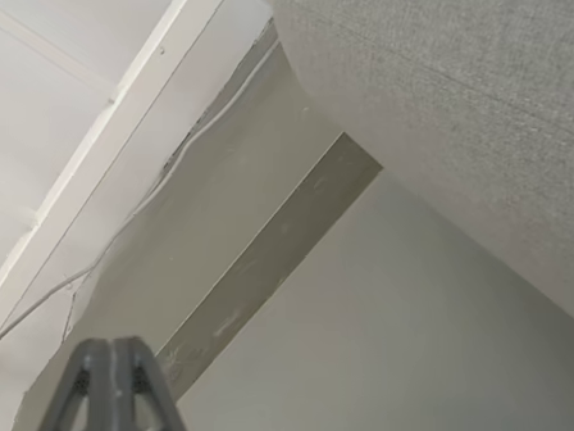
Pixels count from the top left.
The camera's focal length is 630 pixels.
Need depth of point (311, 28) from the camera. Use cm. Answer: 39.5 cm
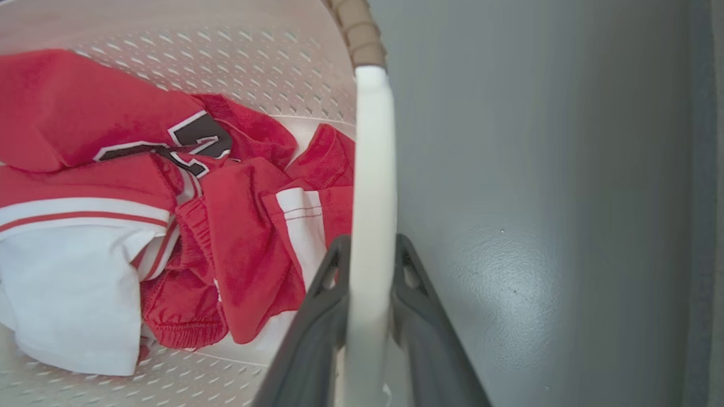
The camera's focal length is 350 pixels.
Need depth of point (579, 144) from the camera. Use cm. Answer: 25.1 cm
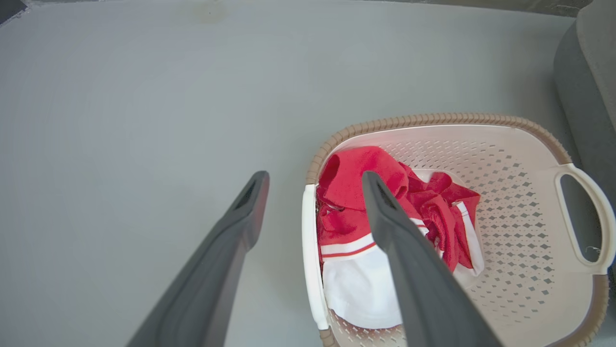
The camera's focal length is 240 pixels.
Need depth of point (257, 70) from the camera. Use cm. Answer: 41.2 cm
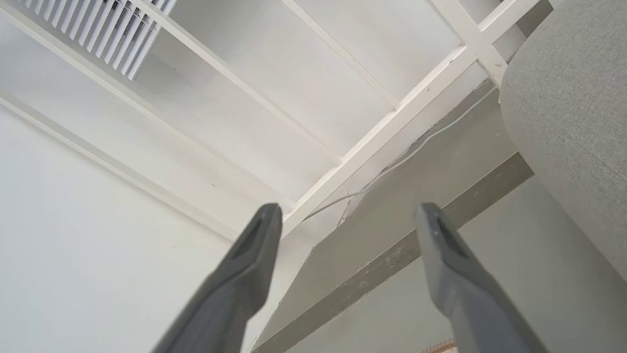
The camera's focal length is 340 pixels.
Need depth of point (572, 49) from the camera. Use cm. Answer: 29.2 cm
